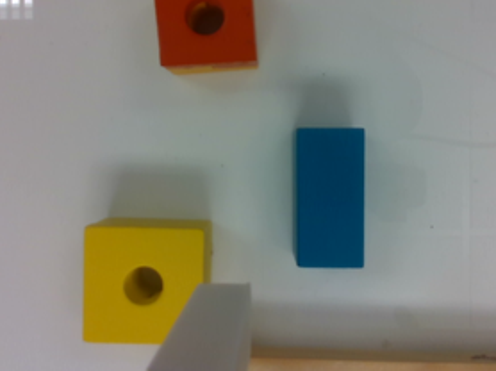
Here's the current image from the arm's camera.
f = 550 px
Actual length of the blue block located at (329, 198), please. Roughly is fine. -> I'd say 6 centimetres.
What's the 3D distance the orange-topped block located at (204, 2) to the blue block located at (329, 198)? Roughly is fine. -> Just about 10 centimetres.
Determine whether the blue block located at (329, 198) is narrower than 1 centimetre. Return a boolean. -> false
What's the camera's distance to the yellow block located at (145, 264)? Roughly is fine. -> Roughly 23 centimetres from the viewpoint.
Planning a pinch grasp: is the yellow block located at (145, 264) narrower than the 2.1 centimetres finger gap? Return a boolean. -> false
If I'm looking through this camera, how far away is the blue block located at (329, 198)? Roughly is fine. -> The camera is 23 centimetres from the blue block located at (329, 198).
